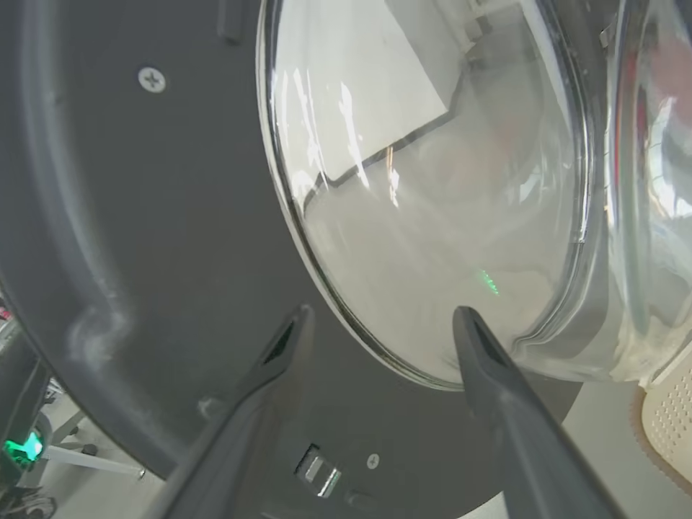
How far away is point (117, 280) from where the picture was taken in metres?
0.122

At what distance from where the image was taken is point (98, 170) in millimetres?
123

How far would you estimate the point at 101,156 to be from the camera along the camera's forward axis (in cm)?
12.4

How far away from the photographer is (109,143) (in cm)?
12.6

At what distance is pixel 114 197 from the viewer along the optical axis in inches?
4.91

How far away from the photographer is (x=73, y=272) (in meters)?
0.117

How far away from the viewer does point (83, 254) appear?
0.388 feet
